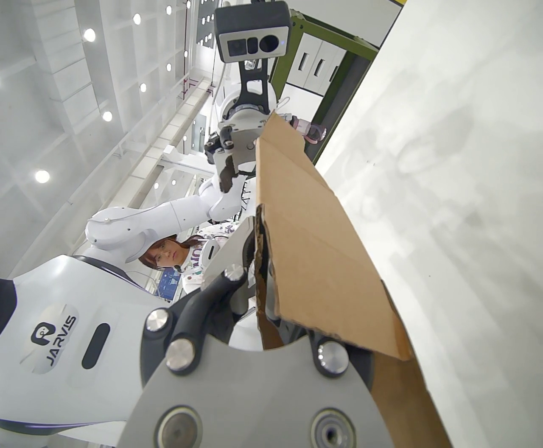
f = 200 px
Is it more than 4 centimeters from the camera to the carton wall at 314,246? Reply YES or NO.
YES
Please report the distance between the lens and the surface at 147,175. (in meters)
4.879 meters
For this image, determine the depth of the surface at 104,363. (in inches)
12.0 inches
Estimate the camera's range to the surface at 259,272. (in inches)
3.7 inches
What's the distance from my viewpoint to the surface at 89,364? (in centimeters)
29.0 centimeters
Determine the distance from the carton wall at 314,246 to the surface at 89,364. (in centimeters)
42.8 centimeters
